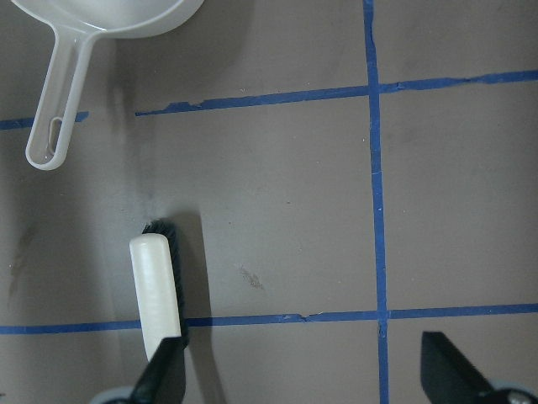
The straight-line distance between the gripper tips and the dustpan handle near (49, 139) is thirty centimetres.
